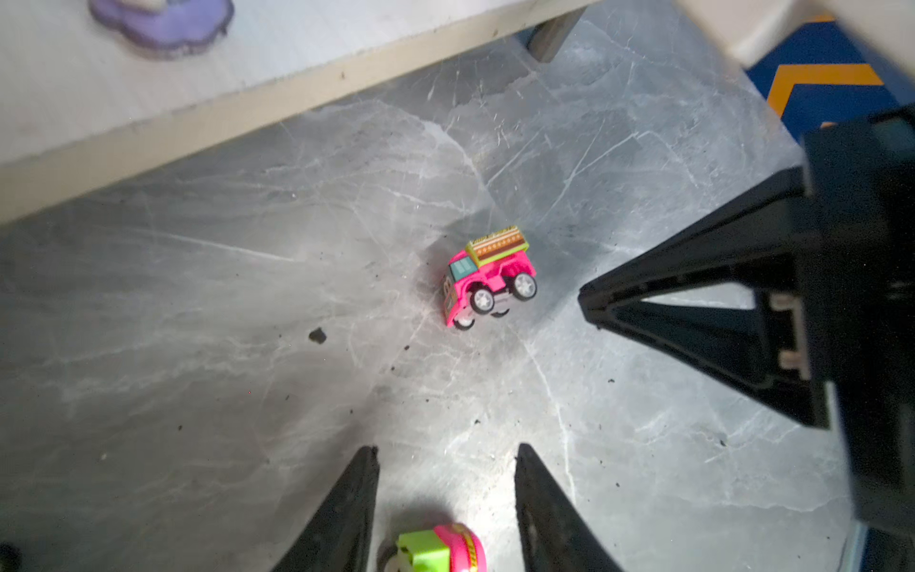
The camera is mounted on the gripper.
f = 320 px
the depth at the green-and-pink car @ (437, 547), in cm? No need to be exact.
Approx. 12 cm.
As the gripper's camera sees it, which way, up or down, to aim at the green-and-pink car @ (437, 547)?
Down.
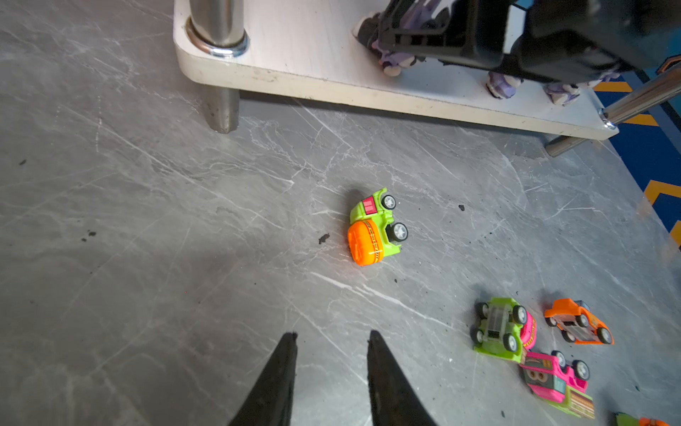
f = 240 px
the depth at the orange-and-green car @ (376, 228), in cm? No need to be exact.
Approx. 17 cm.
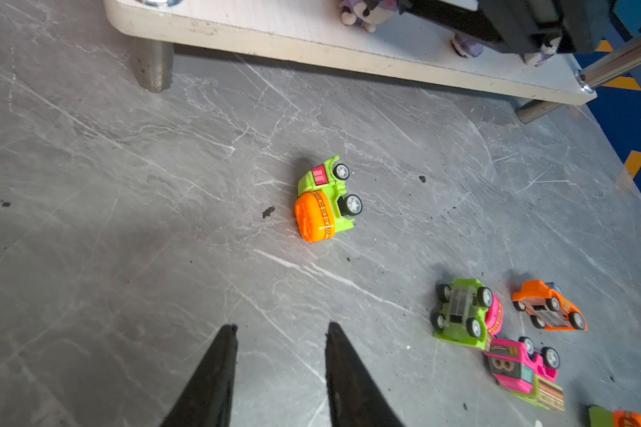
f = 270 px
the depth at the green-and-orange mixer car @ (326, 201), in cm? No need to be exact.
Approx. 17 cm.
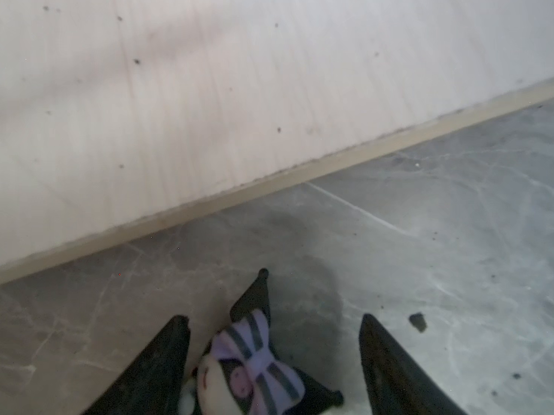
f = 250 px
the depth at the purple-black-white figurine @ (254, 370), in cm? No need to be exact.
Approx. 8 cm.
